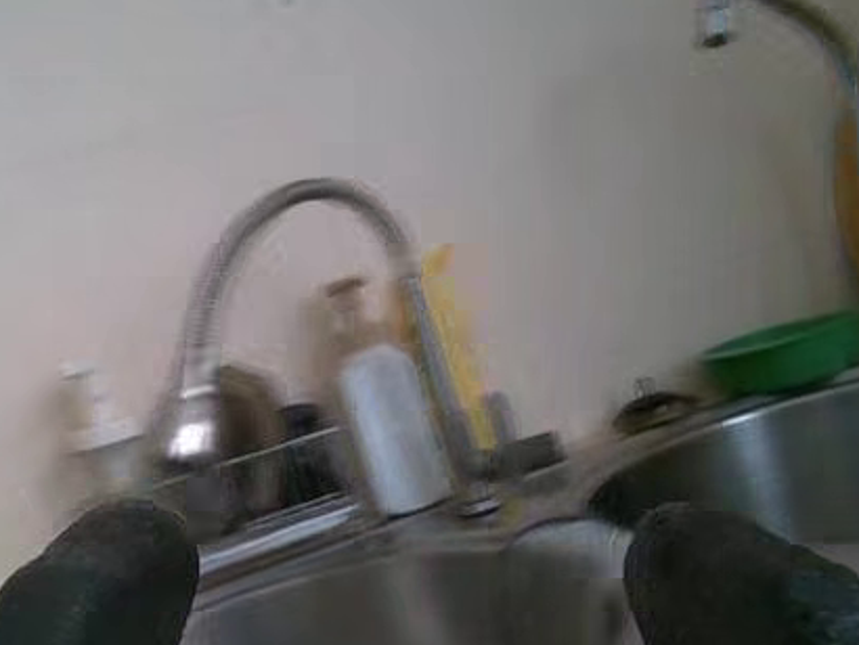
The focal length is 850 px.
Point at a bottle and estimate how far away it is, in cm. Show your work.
Position in the image: (384, 403)
Endpoints: (342, 279), (419, 510)
Apparent size = √((419 - 342)² + (510 - 279)²) = 243 px
Actual size ≈ 18.8 cm
Distance = focal length · actual size / apparent size = 850 · 18.8 / 243 = 65.8 cm
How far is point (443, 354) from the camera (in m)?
0.608
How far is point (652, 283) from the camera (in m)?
0.785
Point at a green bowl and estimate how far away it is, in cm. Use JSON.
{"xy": [799, 354], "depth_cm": 67.9}
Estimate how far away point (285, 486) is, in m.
0.632
